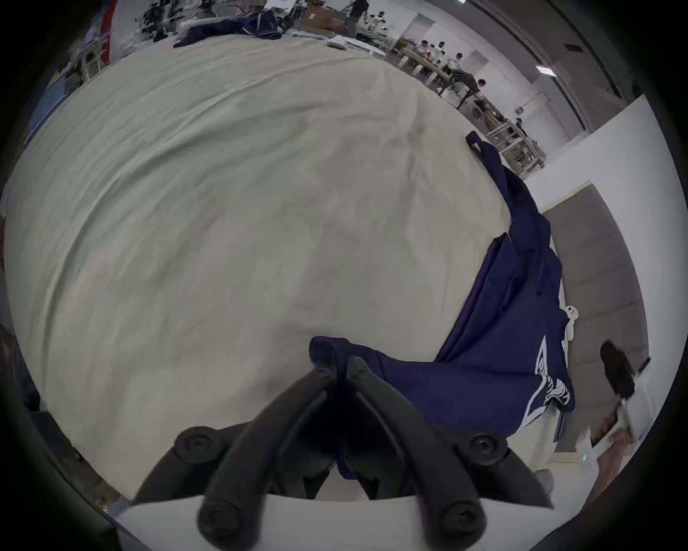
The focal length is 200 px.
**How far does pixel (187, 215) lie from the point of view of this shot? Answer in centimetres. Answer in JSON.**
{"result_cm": 11}

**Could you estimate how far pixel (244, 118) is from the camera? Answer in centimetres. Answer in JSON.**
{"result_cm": 14}

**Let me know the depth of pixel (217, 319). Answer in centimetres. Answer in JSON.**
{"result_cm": 10}

